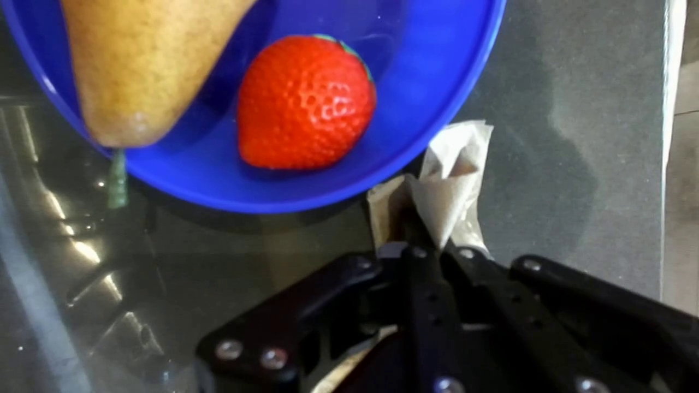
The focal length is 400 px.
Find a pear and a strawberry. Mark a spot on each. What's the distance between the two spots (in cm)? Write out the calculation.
Pear: pixel (148, 59), depth ≈ 10.0 cm
Strawberry: pixel (306, 104), depth ≈ 11.4 cm
Difference in the image plane ≈ 3.9 cm
Depth difference = 11.4 − 10.0 = 1.4 cm
Straight-line distance = √(difference in the image plane² + depth difference²) = √(3.9² + 1.4²) = 4.1 cm
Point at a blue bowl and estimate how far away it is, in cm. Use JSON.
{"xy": [218, 190], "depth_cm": 12.8}
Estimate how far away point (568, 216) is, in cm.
17.1
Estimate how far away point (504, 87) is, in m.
0.16
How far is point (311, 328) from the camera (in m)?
0.10
